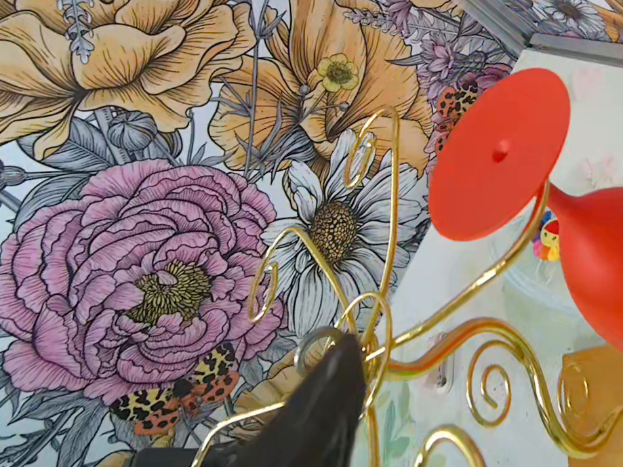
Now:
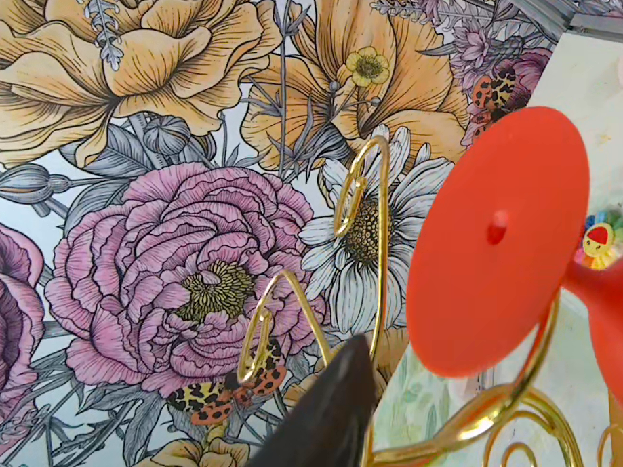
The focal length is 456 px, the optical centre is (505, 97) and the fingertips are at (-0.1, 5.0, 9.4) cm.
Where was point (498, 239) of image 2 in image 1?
[501, 159]
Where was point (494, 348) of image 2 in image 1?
[499, 216]
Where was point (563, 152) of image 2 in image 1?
[552, 100]
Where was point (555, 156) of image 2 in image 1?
[546, 103]
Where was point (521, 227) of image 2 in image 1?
[518, 151]
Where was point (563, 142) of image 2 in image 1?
[553, 93]
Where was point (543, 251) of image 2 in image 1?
[534, 164]
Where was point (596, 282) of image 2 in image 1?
[569, 203]
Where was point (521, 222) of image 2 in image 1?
[519, 148]
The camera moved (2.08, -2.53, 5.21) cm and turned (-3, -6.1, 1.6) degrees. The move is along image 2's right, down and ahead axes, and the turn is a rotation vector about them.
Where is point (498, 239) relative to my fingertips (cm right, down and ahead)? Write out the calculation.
In image 1: (501, 159)
Lens distortion: small
With the camera's turn undone = (501, 159) rotated by (3, 6.1, -1.6) degrees = (551, 134)
Disparity in y = 134 − 239 = -105 px
Pixels from centre = 134 − 97 = 37 px
Depth = (focal length × move down − pixels from centre × move ahead) ÷ disparity = (456 × (-2.53) − 37 × 5.21) ÷ (-105) = (-1153.68 − 192.77) ÷ (-105) = -1346.45 ÷ (-105) = 12.8 cm
Right of the camera ≈ -0.2 cm
Down from the camera ≈ 3.7 cm
From the fingertips = (right, down, depth) − fingertips = (-0.2, 3.7, 12.8) − (-0.1, 5.0, 9.4) = (-0.1, -1.3, 3.4) cm
Would closing now pinch that exact spot? no
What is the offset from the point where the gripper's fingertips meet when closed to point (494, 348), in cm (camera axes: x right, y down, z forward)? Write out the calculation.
In image 1: (499, 216)
Lens distortion: small
With the camera's turn undone = (499, 216) rotated by (3, 6.1, -1.6) degrees = (550, 191)
Disparity in y = 191 − 348 = -157 px
Pixels from centre = 191 − 97 = 94 px
Depth = (focal length × move down − pixels from centre × move ahead) ÷ disparity = (456 × (-2.53) − 94 × 5.21) ÷ (-157) = (-1153.68 − 489.74) ÷ (-157) = -1643.42 ÷ (-157) = 10.5 cm
Right of the camera ≈ -0.2 cm
Down from the camera ≈ 5.4 cm
From the fingertips = (right, down, depth) − fingertips = (-0.2, 5.4, 10.5) − (-0.1, 5.0, 9.4) = (-0.1, 0.4, 1.1) cm
Would closing now pinch that exact spot? maybe
